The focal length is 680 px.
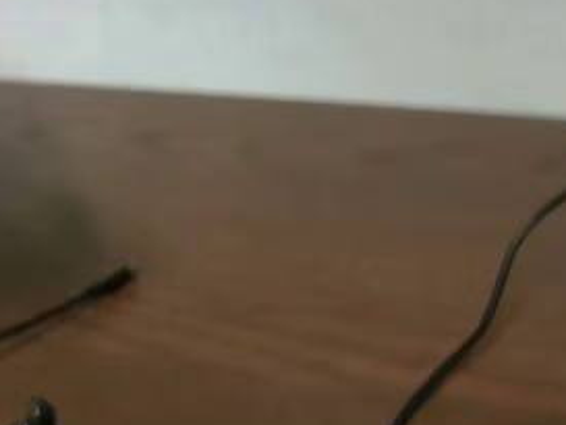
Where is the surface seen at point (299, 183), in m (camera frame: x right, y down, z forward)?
(0.014, -0.022, 0.512)

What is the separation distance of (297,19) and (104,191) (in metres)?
0.230

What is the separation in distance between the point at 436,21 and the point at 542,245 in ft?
0.813

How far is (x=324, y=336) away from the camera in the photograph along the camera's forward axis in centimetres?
36.1

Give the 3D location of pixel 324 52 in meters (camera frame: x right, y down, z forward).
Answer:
(0.040, -0.145, 0.618)

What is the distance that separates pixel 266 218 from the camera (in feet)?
1.547

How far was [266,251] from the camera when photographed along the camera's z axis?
0.436 m

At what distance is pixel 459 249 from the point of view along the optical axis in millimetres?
416

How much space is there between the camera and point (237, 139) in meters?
0.587

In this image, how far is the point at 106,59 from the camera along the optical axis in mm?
696

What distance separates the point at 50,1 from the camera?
685mm

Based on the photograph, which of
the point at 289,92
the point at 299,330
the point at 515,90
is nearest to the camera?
the point at 299,330

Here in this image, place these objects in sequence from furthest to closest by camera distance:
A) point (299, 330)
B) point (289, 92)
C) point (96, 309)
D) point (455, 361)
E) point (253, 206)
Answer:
point (289, 92) → point (253, 206) → point (96, 309) → point (299, 330) → point (455, 361)

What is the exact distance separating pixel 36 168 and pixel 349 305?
0.311m

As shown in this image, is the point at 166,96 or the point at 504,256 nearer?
the point at 504,256

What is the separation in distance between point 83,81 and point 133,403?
0.464 m

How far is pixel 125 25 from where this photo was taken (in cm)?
67.1

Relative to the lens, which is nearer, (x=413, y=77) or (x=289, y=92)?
(x=413, y=77)

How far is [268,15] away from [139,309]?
1.073ft

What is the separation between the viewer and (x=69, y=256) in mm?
454

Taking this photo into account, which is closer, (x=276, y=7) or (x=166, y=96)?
(x=276, y=7)

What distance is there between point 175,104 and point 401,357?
15.82 inches

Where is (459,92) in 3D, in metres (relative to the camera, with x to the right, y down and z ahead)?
(0.160, -0.109, 0.595)
